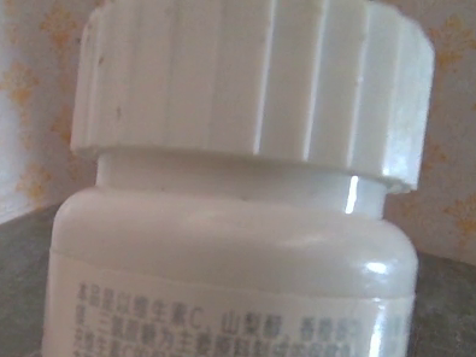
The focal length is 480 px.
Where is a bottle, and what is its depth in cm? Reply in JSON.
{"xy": [231, 275], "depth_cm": 4.8}
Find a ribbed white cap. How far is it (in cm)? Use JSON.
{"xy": [284, 70], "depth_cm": 4.9}
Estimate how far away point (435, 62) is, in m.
0.520
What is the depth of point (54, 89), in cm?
61.6
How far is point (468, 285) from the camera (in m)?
0.485
